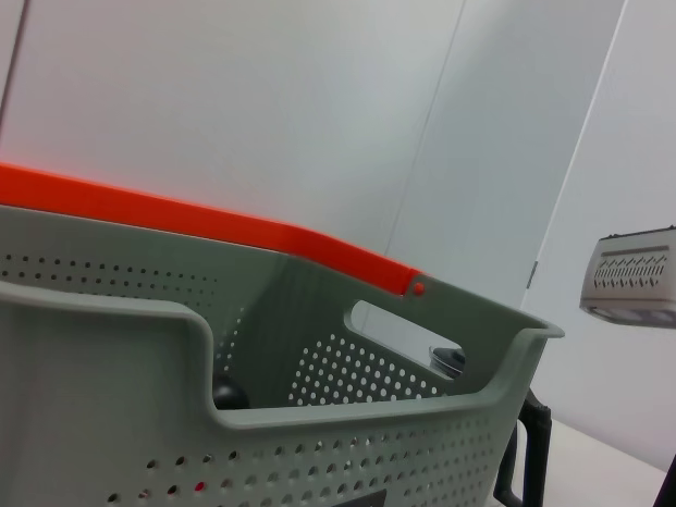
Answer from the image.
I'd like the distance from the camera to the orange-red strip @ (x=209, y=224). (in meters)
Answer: Close to 0.49 m.
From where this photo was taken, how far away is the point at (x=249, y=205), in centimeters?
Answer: Its depth is about 53 cm.
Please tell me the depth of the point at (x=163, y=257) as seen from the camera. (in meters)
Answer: I'd say 0.47 m.
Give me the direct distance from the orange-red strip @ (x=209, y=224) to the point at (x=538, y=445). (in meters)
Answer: That's roughly 0.32 m.
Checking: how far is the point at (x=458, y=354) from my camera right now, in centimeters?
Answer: 59 cm or so.
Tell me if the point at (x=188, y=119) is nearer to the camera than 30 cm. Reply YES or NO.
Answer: NO.
